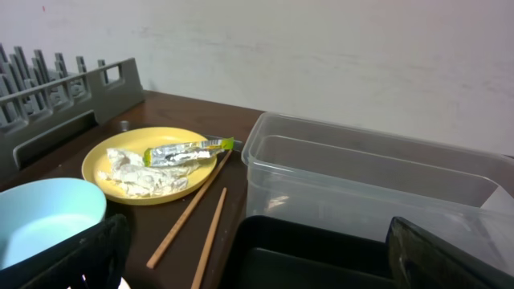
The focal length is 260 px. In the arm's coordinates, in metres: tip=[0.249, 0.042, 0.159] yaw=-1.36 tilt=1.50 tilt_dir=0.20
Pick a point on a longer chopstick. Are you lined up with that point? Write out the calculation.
Longer chopstick: pixel (169, 239)
Where the gripper would land, going straight down: below the image
Error right in the image ~ -0.085 m
Error up in the image ~ 0.132 m
Image right, in the arm's axes = (cos(yaw), sin(yaw)) = (cos(-1.36), sin(-1.36)) = (0.209, -0.978)
Image up, in the arm's axes = (-sin(yaw), cos(yaw)) = (0.978, 0.209)
Move = error right * image right + error up * image up = -0.085 * (0.209, -0.978) + 0.132 * (0.978, 0.209) = (0.111, 0.111) m
New position = tip + move = (0.249, 0.042) + (0.111, 0.111) = (0.360, 0.153) m
Distance to move = sqrt(0.111**2 + 0.111**2) = 0.157 m
Lined up (within 0.02 m)? 0.157 >= 0.02, so no
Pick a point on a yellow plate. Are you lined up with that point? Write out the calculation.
Yellow plate: pixel (136, 140)
Where the gripper would land, going straight down: below the image
Error right in the image ~ -0.189 m
Error up in the image ~ 0.315 m
Image right, in the arm's axes = (cos(yaw), sin(yaw)) = (cos(-1.36), sin(-1.36)) = (0.209, -0.978)
Image up, in the arm's axes = (-sin(yaw), cos(yaw)) = (0.978, 0.209)
Move = error right * image right + error up * image up = -0.189 * (0.209, -0.978) + 0.315 * (0.978, 0.209) = (0.269, 0.251) m
New position = tip + move = (0.249, 0.042) + (0.269, 0.251) = (0.518, 0.293) m
Distance to move = sqrt(0.269**2 + 0.251**2) = 0.368 m
Lined up (within 0.02 m)? 0.368 >= 0.02, so no
